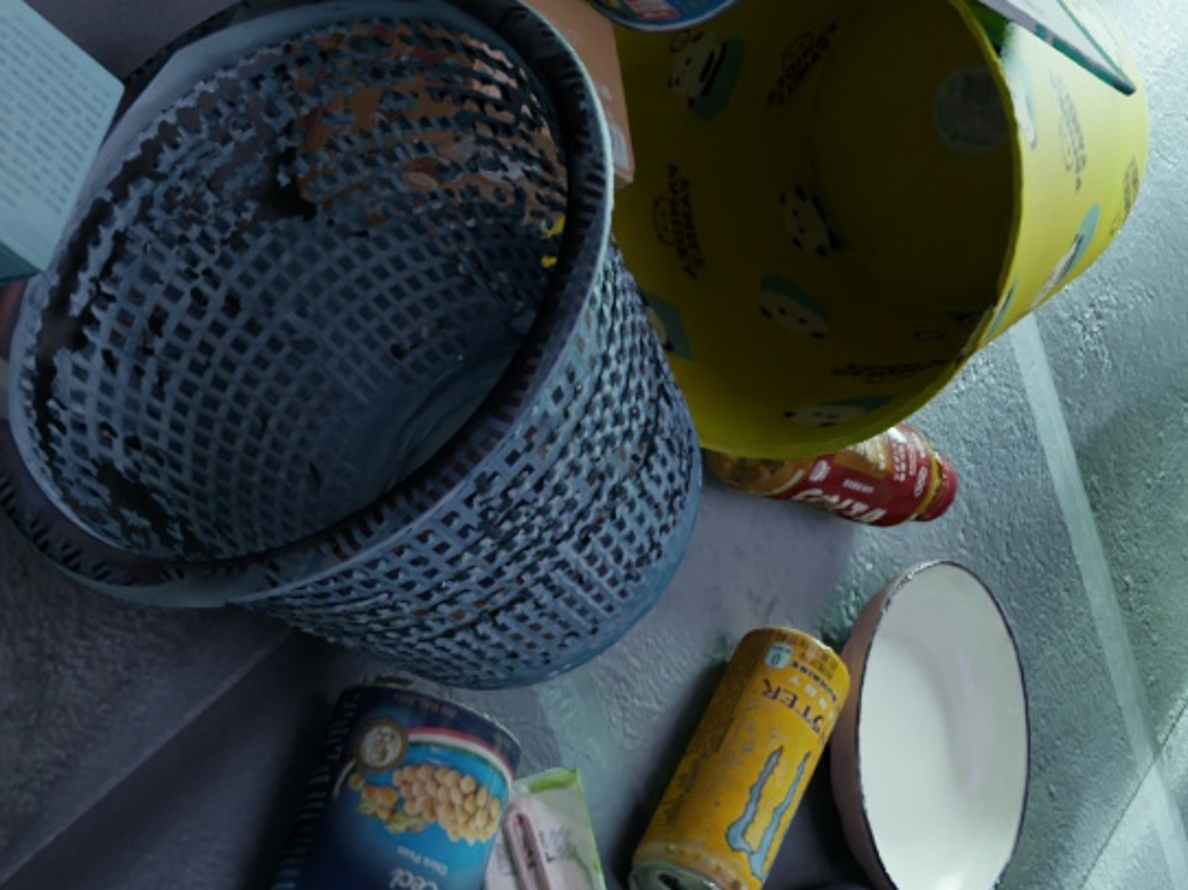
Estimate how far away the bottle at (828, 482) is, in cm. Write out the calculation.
Edge pixels: (725, 486), (942, 456)
Real size ≈ 11.2 cm
Apparent size = √((942 − 725)² + (486 − 456)²) = 219 px
Focal length ≈ 2010 px
Depth = focal length × real size ÷ apparent size = 2010 × 11.2 ÷ 219 = 102.8 cm
